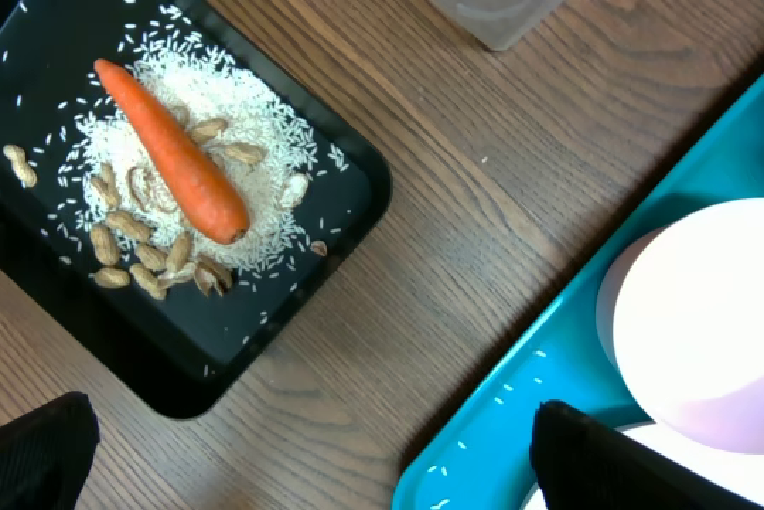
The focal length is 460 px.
Input: After spinning the image half a turn, is the carrot located at x=205, y=196 on the left-hand side?
Output: no
Input: Should a person facing the camera turn right to look at the carrot located at x=205, y=196?
Output: yes
